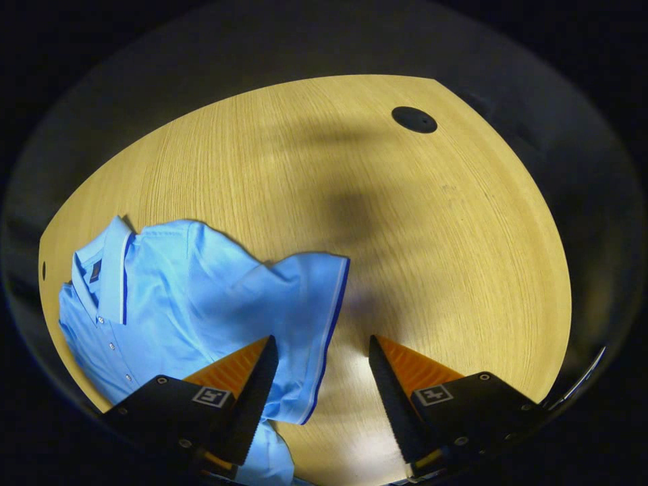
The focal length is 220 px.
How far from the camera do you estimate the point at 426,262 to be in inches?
5.74

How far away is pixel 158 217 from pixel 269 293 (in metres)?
0.143

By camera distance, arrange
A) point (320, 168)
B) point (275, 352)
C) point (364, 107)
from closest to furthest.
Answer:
point (275, 352)
point (320, 168)
point (364, 107)

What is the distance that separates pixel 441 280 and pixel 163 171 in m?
0.297

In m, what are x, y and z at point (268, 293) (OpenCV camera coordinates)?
(-0.038, 0.040, 0.144)

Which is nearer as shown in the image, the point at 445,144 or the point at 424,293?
the point at 424,293

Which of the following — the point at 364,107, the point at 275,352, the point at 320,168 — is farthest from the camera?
the point at 364,107

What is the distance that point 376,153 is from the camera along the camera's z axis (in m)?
0.173

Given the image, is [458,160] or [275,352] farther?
[458,160]

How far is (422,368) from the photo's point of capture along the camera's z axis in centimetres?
8.6

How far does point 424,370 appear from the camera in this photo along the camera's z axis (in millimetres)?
84

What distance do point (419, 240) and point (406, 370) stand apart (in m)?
0.103

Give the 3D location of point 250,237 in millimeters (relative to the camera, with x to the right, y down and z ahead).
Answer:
(-55, -5, 156)

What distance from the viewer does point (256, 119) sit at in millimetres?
192

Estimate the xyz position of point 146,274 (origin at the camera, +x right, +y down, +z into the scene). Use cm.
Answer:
(-16.5, 3.2, 14.9)

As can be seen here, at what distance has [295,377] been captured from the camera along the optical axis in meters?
0.126

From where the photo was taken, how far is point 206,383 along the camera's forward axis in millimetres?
71

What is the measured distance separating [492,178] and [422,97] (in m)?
0.152

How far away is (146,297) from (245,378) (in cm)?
14.1

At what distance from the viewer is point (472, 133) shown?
184mm

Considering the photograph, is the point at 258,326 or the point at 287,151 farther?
the point at 287,151

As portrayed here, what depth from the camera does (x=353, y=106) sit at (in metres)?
0.193

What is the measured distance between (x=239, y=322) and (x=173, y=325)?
0.217 ft
